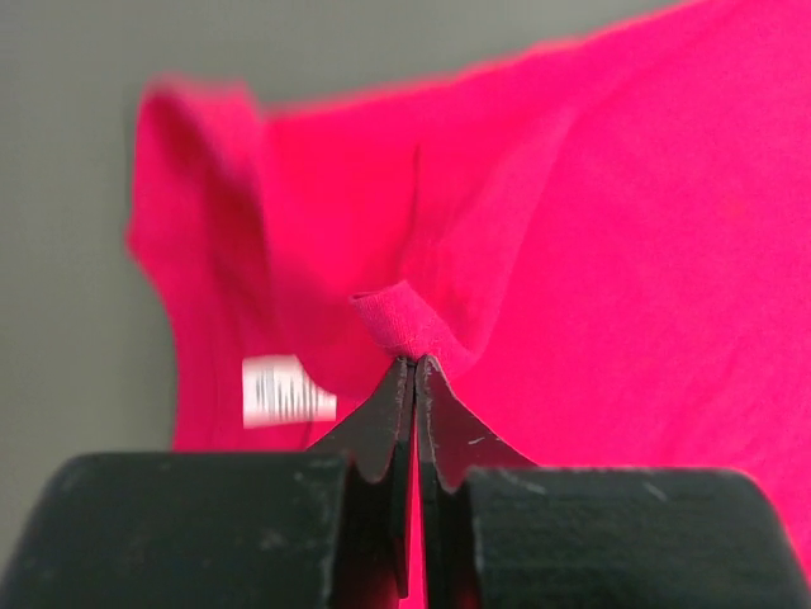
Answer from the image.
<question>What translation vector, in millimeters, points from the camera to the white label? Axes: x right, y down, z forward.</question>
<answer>[-58, 39, 229]</answer>
